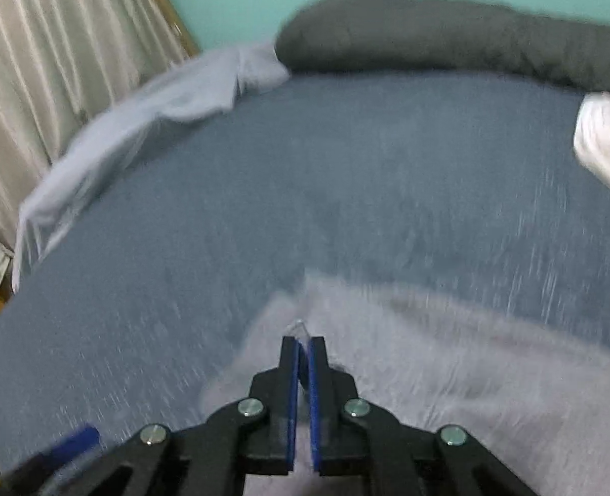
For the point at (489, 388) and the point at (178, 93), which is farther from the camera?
From the camera's viewpoint, the farther of the point at (489, 388) and the point at (178, 93) is the point at (178, 93).

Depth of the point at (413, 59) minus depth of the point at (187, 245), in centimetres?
How much farther the point at (413, 59) is than the point at (187, 245) from the camera: 21.9 cm.

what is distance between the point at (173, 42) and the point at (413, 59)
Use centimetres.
The actual distance between the point at (173, 42) and the point at (413, 59) is close to 142.9 cm.

